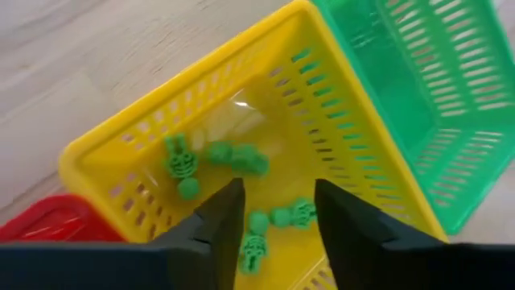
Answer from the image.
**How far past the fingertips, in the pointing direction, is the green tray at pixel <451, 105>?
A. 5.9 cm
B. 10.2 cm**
B.

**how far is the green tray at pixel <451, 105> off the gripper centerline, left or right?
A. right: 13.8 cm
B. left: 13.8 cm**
A.

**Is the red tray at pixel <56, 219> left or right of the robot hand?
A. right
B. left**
B.

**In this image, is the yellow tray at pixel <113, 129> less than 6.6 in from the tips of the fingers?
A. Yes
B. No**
A.

